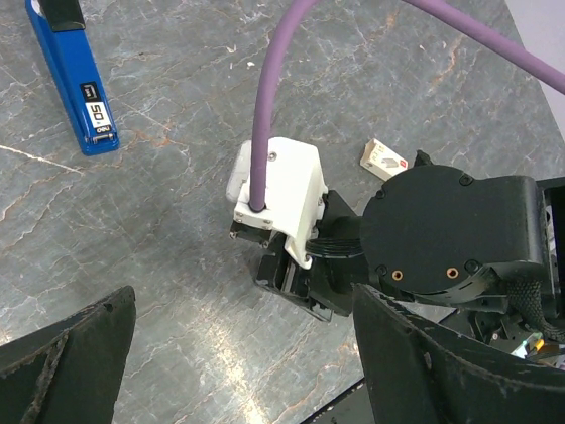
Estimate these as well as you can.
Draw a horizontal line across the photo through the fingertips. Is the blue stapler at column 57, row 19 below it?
No.
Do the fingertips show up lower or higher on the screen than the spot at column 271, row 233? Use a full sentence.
In the picture, the fingertips appear lower than the spot at column 271, row 233.
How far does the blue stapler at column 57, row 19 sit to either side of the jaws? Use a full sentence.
The TCP must translate sideways to align with the blue stapler at column 57, row 19, by 141 mm left.
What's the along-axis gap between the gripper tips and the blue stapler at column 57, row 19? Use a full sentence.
Looking down the gripper's axis, the fingertips are behind the blue stapler at column 57, row 19 by 237 mm.
